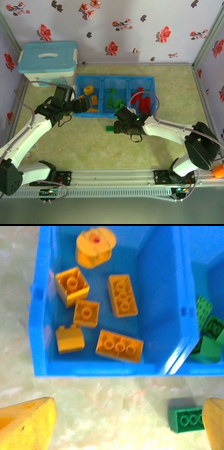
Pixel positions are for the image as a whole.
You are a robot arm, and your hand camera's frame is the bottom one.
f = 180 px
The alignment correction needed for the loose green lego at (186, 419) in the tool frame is 8.5 centimeters right and 16.4 centimeters down.
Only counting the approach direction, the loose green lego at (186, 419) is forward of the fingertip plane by 10.9 centimeters.
